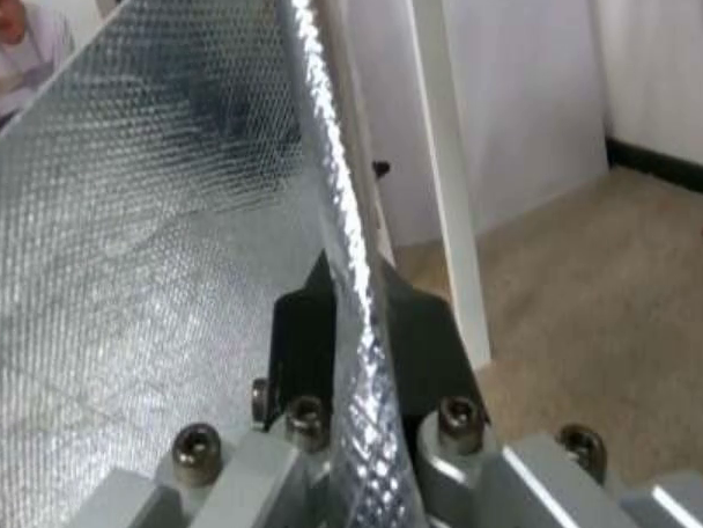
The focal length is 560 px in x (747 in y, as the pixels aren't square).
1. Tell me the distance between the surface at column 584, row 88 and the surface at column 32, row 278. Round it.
roughly 149 cm
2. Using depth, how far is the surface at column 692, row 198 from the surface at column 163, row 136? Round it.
roughly 134 cm
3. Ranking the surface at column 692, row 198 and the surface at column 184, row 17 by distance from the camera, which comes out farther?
the surface at column 692, row 198
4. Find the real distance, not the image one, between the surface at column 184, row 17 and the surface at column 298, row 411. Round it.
roughly 10 cm
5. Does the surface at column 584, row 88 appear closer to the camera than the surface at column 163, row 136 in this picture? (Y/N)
N
